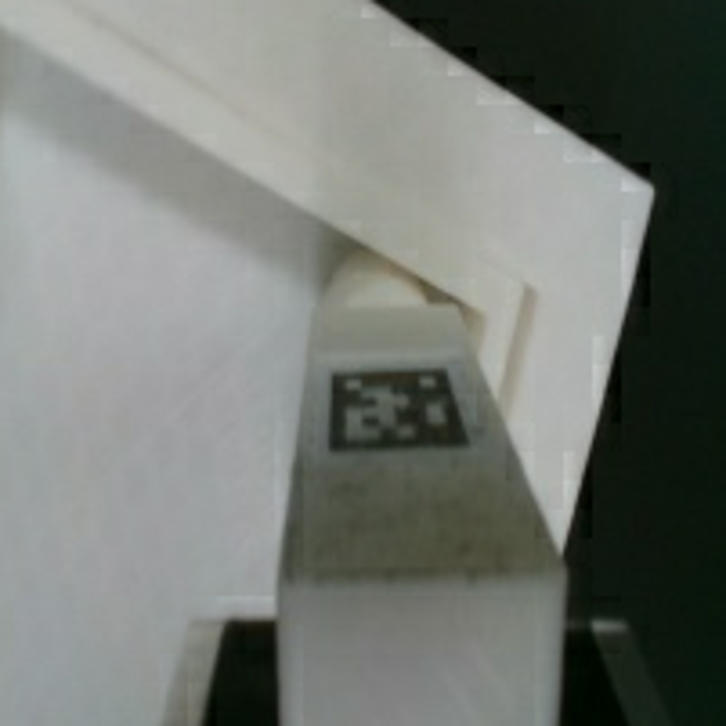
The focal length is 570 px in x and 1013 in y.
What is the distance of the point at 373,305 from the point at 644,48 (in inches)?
3.24

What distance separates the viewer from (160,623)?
17.0 centimetres

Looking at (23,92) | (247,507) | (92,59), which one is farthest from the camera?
(247,507)

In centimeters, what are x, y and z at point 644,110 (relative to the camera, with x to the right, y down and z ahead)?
(7.5, -3.8, 15.2)

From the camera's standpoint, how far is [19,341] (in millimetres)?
153

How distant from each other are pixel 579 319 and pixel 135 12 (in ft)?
0.34

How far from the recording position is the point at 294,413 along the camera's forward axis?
161mm

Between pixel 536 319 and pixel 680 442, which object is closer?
pixel 536 319

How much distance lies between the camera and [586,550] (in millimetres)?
174

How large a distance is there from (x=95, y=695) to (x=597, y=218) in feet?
0.52

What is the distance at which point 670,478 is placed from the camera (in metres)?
0.17

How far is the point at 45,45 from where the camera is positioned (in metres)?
0.12

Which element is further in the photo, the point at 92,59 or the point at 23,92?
the point at 23,92

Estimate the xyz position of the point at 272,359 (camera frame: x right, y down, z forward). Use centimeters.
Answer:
(-2.5, -0.1, 15.8)

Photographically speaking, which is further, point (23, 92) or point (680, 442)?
point (680, 442)

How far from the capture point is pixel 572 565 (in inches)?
6.84

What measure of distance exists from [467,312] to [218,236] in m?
0.07

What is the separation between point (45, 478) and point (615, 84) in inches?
6.55

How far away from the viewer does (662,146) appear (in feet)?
0.50

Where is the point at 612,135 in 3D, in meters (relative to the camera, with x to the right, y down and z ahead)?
(0.067, -0.034, 0.152)

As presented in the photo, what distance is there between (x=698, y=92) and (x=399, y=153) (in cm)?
8.7

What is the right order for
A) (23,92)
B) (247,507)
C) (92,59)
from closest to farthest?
(92,59)
(23,92)
(247,507)

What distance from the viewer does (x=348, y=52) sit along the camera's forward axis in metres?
0.12
